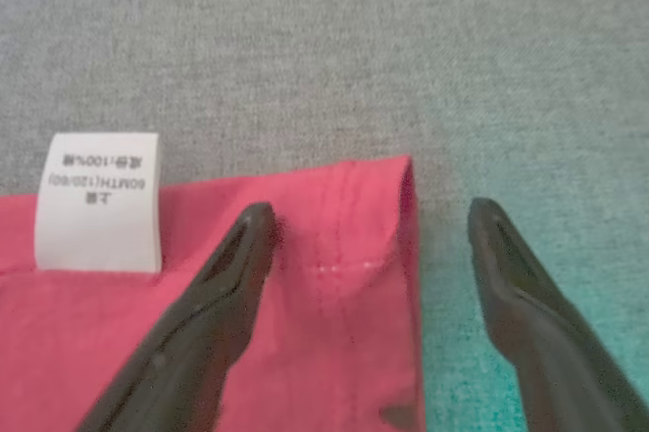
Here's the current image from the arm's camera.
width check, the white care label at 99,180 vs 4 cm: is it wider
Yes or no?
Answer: no
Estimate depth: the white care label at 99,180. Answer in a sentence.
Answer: From where the picture was taken, the white care label at 99,180 is about 10.5 cm away.
